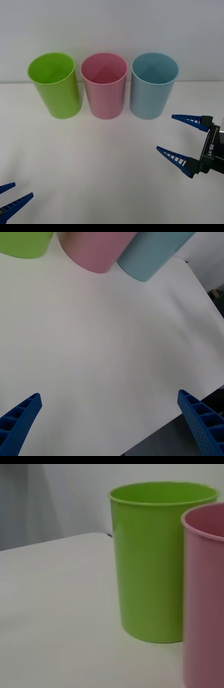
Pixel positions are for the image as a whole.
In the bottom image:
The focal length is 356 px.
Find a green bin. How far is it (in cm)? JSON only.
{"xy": [159, 559], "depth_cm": 48.7}
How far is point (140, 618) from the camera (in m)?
0.551
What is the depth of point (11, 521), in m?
2.258
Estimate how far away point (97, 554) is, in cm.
92.1
